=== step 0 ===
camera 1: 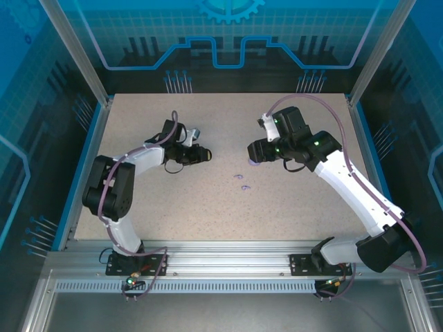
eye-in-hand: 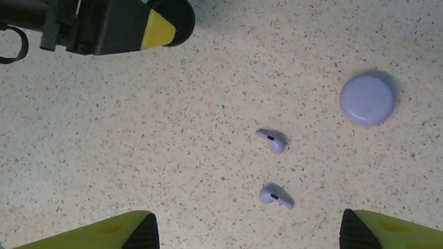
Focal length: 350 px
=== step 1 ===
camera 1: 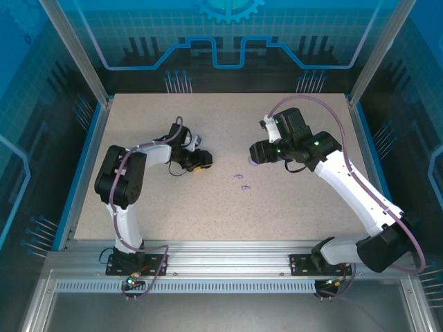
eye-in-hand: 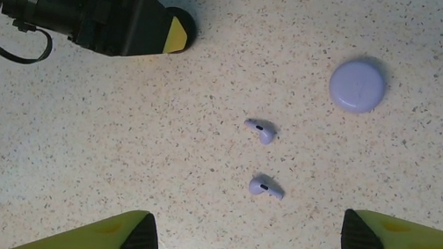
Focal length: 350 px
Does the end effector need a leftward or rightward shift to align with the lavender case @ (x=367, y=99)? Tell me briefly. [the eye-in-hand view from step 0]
Right, judging by the image.

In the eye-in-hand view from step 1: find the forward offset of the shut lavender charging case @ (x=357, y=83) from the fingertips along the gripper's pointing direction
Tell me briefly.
About 8.5 in.

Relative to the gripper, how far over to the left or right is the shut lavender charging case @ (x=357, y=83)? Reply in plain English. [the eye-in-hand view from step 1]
3.9 in right to line up with the shut lavender charging case @ (x=357, y=83).

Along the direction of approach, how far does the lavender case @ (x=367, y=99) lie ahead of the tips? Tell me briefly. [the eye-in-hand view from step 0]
Looks like 8.5 in.

